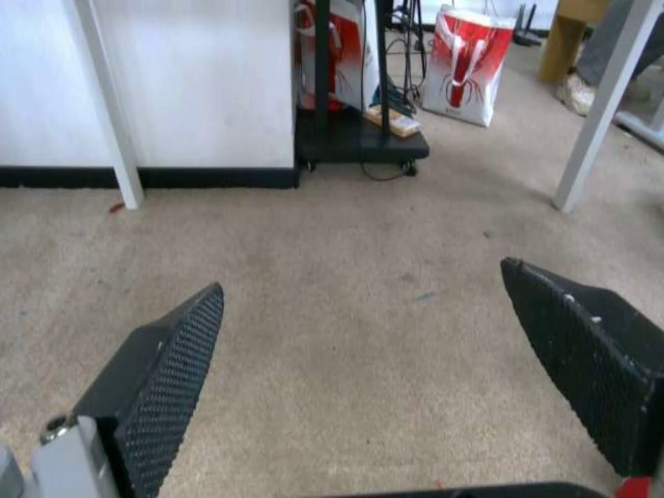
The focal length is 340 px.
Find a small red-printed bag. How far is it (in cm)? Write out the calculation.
Position in the image: (467, 65)
Edges: (428, 57), (500, 73)
Size in pixels = sqrt((500 - 428)^2 + (73 - 57)^2) = 74 px
Actual size ≈ 28.3 cm
Distance from the camera = focal length * actual size / size in pixels = 340 * 28.3 / 74 = 130.0 cm
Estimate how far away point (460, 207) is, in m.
0.96
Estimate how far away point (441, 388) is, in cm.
56.7
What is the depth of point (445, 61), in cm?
134.2
